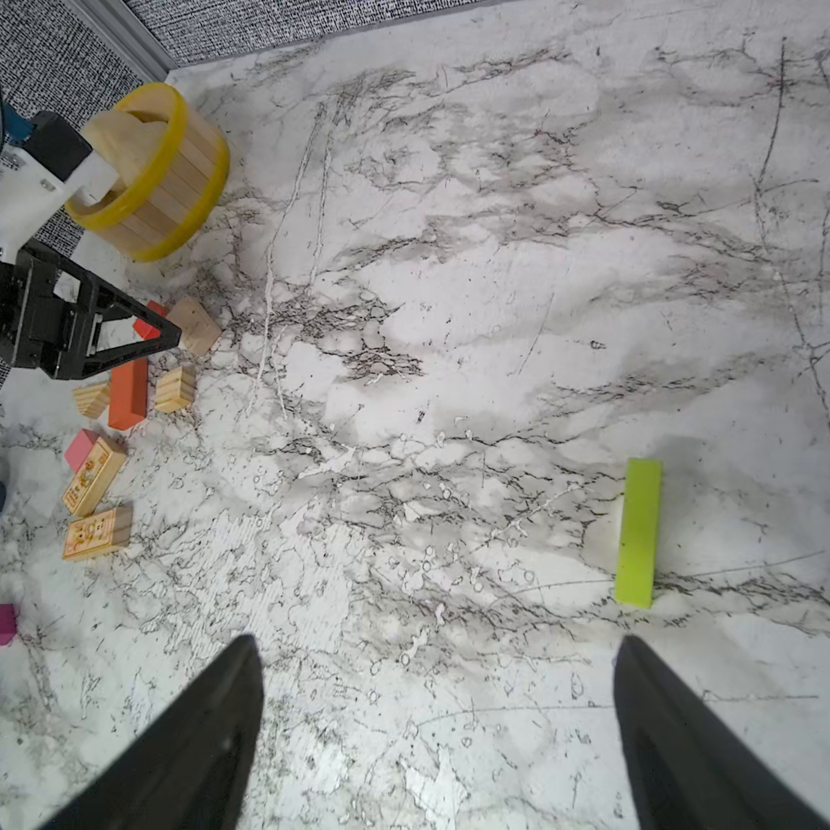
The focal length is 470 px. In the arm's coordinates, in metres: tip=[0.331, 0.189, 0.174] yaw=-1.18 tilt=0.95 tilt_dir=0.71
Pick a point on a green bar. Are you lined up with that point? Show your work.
Green bar: at (639, 536)
Going straight down, the gripper lands at: (564, 635)
Offset right in the picture ~ 0.042 m
Offset up in the picture ~ 0.038 m
Picture right, in the arm's axes = (cos(yaw), sin(yaw)) = (cos(-1.18), sin(-1.18)) = (0.381, -0.925)
Picture up, in the arm's axes = (-sin(yaw), cos(yaw)) = (0.925, 0.381)
Move = offset right * picture right + offset up * picture up = 0.042 * (0.381, -0.925) + 0.038 * (0.925, 0.381) = (0.051, -0.024) m
Target = tip + move = (0.331, 0.189) + (0.051, -0.024) = (0.382, 0.165) m
Length of the move = sqrt(0.051**2 + (-0.024)**2) = 0.056 m
Lined up (within 0.02 m)? 0.056 >= 0.02, so no
